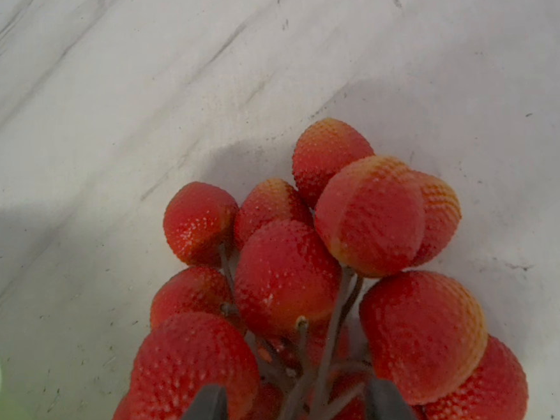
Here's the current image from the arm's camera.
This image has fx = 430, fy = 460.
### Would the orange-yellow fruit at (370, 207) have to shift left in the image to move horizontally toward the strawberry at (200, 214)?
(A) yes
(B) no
(A)

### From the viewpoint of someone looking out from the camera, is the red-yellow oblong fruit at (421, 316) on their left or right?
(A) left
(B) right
(B)

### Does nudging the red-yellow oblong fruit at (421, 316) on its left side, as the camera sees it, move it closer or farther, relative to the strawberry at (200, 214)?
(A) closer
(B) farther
(B)

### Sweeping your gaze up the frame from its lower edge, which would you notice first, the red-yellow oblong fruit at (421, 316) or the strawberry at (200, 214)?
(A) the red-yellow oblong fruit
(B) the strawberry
(A)

